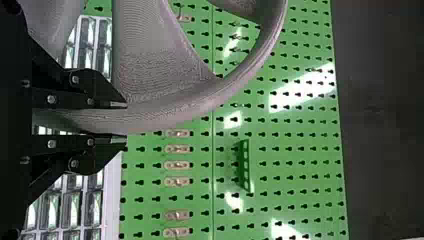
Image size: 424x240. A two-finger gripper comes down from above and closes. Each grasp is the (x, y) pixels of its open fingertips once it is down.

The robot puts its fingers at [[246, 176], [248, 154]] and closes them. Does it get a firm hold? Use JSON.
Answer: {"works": false, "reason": "too_narrow"}

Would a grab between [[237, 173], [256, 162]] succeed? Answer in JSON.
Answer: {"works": true}

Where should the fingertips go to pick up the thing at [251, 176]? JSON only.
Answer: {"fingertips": [[236, 166], [257, 163]]}

